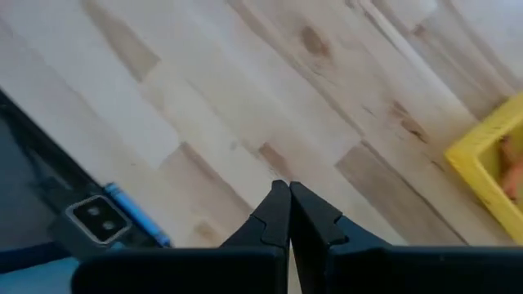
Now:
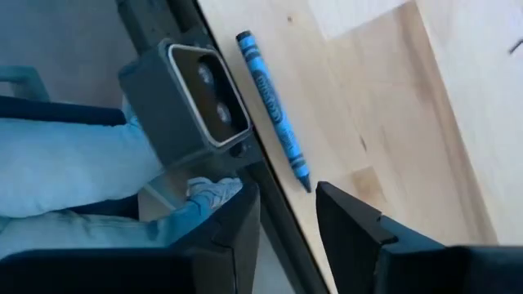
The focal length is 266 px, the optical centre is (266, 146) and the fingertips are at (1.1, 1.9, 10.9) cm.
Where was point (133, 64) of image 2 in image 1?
[54, 221]
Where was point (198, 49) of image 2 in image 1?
[89, 200]
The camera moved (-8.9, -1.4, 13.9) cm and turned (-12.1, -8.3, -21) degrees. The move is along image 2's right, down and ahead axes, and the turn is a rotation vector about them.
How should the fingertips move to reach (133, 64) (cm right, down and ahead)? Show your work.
In image 1: (54, 221)
Lens distortion: small
Corrected for the turn = (54, 221) rotated by (12.1, 8.3, 21) degrees = (110, 95)
Shift in y = 95 - 64 = 31 px
Pixels from centre = 95 - 146 = -51 px
Depth = (focal length × move down - pixels from centre × move ahead) / shift = (266 × (-1.4) - (-51) × 13.9) / 31 = (-372.4 - (-708.9)) / 31 = 336.5 / 31 = 10.9 cm
Right of the camera = (x - centre x) × depth / focal length = (133 - 266) × 10.9 / 266 = -5.5 cm
Down from the camera = (y - centre y) × depth / focal length = (64 - 146) × 10.9 / 266 = -3.4 cm
Offset = (right, down, depth) - fingertips = (-5.5, -3.4, 10.9) - (1.1, 1.9, 10.9) = (-6.6, -5.3, 0.0) cm
Between the fingers? no
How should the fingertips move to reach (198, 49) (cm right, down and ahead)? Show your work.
In image 1: (89, 200)
Lens distortion: too large to triangulate
Depth ≈ 11.9 cm
Right of the camera = (x - centre x) × depth / focal length = (198 - 266) × 11.9 / 266 = -3.0 cm
Down from the camera = (y - centre y) × depth / focal length = (49 - 146) × 11.9 / 266 = -4.3 cm
Offset = (right, down, depth) - fingertips = (-3.0, -4.3, 11.9) - (1.1, 1.9, 10.9) = (-4.1, -6.2, 1.0) cm
Between the fingers? no
